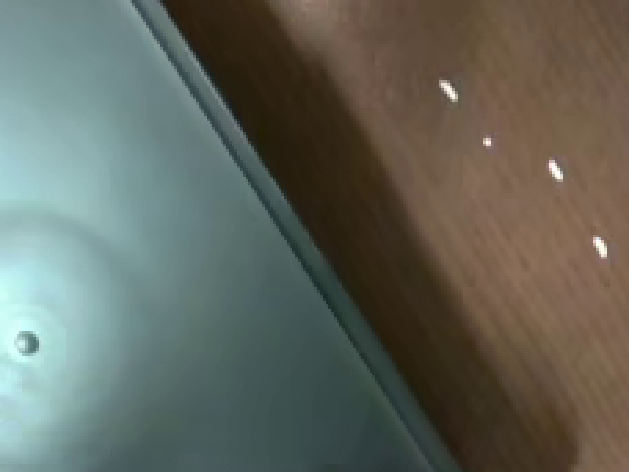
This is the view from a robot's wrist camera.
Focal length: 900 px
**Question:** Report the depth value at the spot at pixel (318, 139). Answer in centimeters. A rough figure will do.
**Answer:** 26

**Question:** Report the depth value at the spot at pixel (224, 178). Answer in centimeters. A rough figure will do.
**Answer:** 25

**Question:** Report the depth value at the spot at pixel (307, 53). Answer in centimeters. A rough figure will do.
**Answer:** 25

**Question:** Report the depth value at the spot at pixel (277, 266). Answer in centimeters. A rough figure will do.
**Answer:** 26

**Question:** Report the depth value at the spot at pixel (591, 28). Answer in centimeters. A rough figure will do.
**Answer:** 26

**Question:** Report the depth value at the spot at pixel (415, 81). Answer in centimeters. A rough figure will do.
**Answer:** 26

